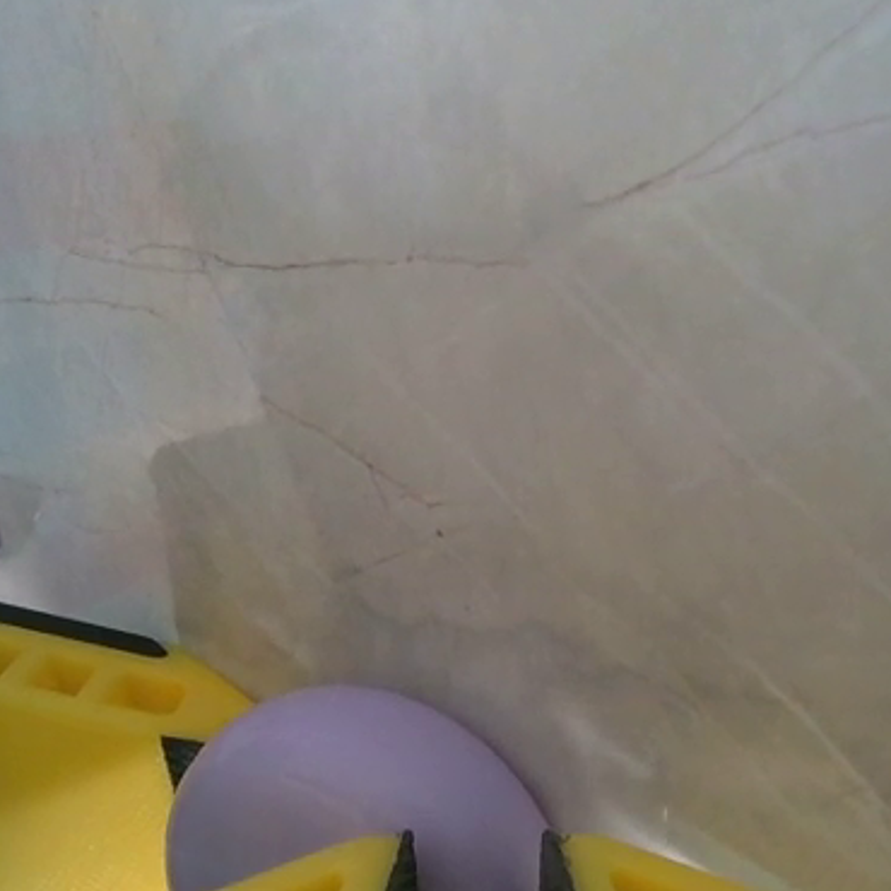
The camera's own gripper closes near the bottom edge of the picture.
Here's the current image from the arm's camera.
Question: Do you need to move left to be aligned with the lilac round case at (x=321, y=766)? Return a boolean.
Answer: true

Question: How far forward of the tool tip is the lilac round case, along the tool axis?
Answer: around 0.5 inches

